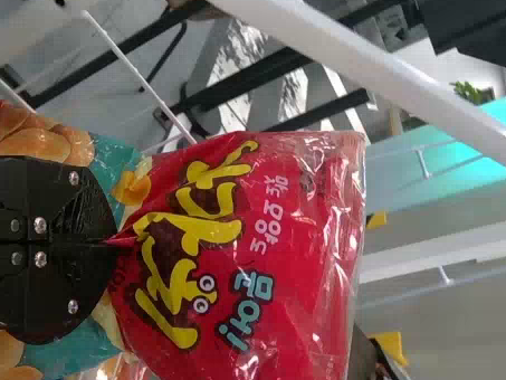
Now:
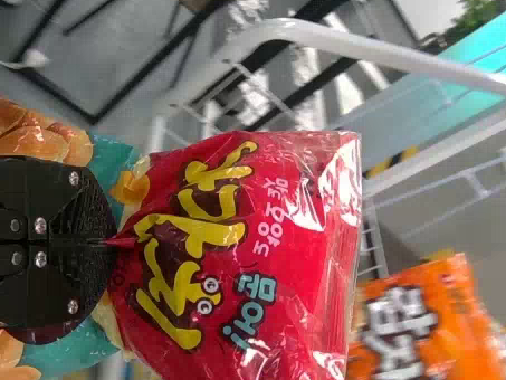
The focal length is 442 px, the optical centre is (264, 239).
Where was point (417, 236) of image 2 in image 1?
[370, 310]
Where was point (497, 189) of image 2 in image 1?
[463, 280]
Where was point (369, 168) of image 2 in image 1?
hidden
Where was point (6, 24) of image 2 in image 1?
out of view
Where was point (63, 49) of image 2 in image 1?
[18, 16]
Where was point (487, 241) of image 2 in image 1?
[442, 334]
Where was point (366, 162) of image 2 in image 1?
hidden
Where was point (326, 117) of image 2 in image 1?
hidden
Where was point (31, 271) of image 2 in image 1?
on the gripper
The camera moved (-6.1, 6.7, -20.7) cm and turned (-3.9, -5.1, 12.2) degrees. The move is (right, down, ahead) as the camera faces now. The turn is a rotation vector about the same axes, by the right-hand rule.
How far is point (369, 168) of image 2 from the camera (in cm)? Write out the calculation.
In image 1: hidden, so can't triangulate
Depth ~ 223.2 cm
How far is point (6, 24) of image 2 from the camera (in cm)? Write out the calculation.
In image 1: out of view, so can't triangulate
Depth ~ 151.4 cm
